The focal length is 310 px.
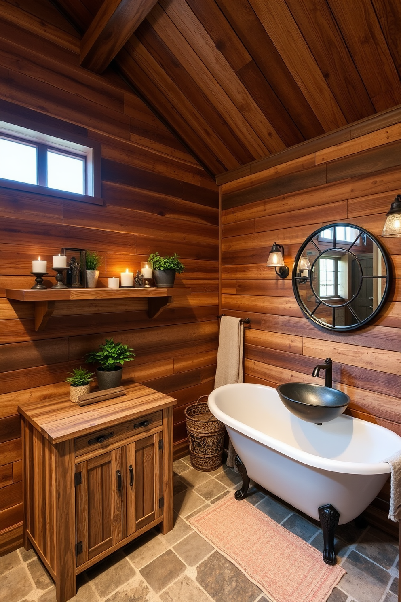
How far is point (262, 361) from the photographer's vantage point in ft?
8.80

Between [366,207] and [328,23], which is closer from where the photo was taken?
[328,23]

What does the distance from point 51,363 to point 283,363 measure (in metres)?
1.70

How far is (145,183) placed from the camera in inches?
95.3

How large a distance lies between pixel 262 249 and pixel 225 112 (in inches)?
42.0

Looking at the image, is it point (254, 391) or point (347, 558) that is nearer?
point (347, 558)

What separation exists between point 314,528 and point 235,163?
2765mm

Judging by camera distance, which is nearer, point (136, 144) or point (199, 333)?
point (136, 144)

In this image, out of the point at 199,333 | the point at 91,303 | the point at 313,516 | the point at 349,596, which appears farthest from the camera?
the point at 199,333

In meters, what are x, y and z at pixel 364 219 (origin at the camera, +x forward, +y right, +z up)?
(2.02, 1.05, 0.52)

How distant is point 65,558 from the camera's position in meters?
1.47

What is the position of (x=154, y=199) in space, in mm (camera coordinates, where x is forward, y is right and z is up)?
(2484, -364, 807)

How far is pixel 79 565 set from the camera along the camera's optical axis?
1536 mm

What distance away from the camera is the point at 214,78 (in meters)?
2.09

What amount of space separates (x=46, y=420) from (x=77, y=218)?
1.23 metres

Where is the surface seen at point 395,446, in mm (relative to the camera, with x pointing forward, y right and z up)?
(1716, 1069, -796)

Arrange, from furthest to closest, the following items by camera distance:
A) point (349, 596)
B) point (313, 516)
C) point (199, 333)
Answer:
point (199, 333) → point (313, 516) → point (349, 596)

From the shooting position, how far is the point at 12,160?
1.90 m

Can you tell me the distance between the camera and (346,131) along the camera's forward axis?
205cm

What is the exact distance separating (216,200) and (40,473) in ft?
8.25

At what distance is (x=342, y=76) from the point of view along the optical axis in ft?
5.86

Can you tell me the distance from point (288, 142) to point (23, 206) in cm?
188

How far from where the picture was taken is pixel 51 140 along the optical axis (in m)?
1.96
